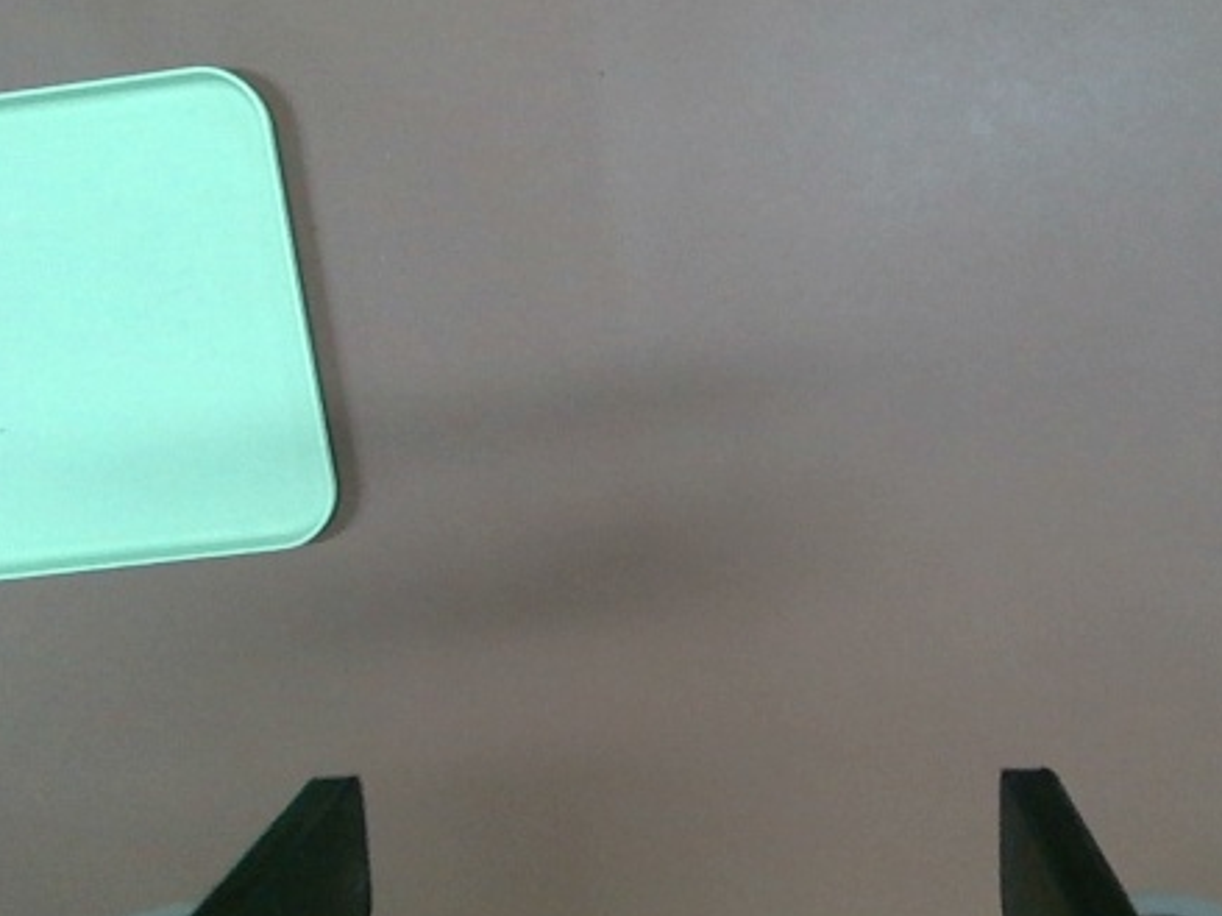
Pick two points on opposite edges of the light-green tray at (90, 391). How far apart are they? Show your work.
True size ≈ 26.7 cm
Edge pixels: (48, 90), (99, 566)
Size in the image = sqrt((99 - 48)^2 + (566 - 90)^2) = 479 px
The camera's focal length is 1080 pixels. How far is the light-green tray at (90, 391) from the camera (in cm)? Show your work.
Depth = focal length * true size / size in the image = 1080 * 26.7 / 479 = 60.2 cm
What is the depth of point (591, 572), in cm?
60.8
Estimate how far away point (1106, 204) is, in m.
0.563
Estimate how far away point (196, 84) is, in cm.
57.2
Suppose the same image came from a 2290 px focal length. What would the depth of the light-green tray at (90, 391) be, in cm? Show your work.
Depth = focal length * true size / size in the image = 2290 * 26.7 / 479 = 127.6 cm
